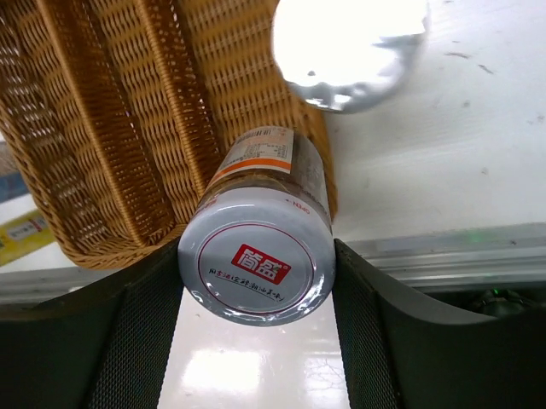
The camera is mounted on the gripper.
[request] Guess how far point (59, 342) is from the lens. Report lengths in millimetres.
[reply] About 60 mm
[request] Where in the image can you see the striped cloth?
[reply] Can't see any striped cloth
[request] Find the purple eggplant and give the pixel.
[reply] Can't see any purple eggplant
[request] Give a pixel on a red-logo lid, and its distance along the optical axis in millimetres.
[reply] (255, 256), 119 mm
